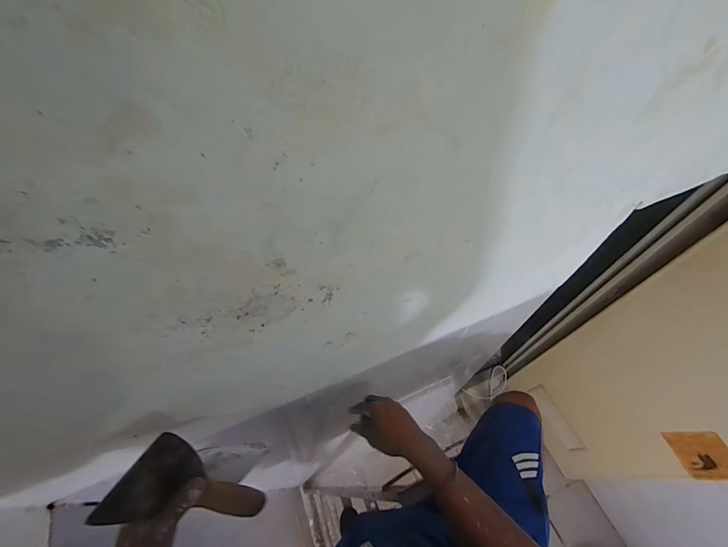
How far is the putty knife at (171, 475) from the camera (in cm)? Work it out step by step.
Edge pixels: (91, 512), (266, 501)
Physical size across the view ≈ 18.8 cm
Apparent size = √((266 − 91)² + (512 − 501)²) = 175 px
Focal length ≈ 320 px
Distance = focal length × physical size / apparent size = 320 × 18.8 / 175 = 34.4 cm
